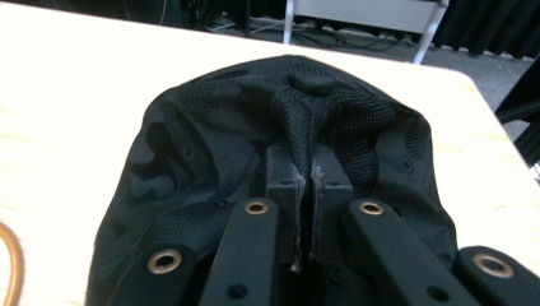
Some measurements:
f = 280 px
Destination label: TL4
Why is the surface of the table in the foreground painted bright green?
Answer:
The table surface is not bright green; it is a pale, light wood colour.
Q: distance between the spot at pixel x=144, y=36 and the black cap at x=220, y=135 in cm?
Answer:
38.9 centimeters
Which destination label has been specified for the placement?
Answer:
The specified destination label is TL4.
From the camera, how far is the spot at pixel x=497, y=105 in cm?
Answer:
144.1 centimeters
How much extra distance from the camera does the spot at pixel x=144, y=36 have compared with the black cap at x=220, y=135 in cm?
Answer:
30.5 centimeters
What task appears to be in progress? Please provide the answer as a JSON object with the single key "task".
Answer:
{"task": "grasping or handling a cap on a table with the gripper"}
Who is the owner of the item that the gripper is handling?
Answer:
The photo cannot show that.
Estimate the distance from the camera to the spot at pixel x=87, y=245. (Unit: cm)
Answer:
18.6 centimeters
